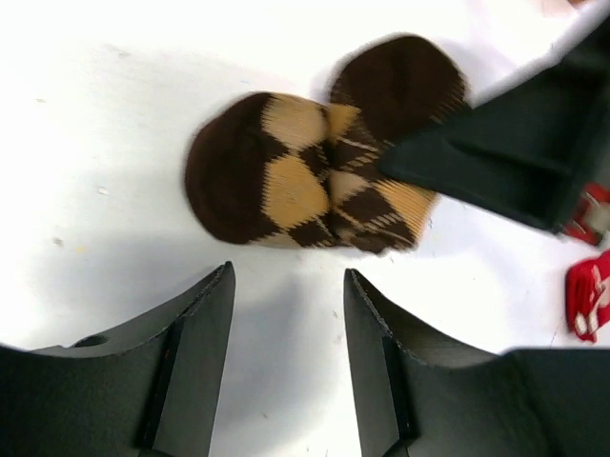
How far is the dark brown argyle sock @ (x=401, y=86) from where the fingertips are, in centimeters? 10.1 cm, roughly.
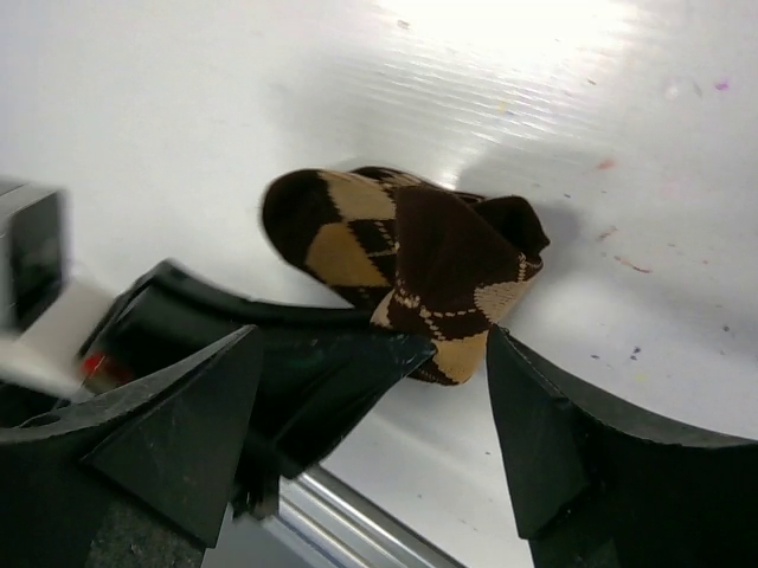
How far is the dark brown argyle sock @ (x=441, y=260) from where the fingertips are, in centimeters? 4.0 cm, roughly.
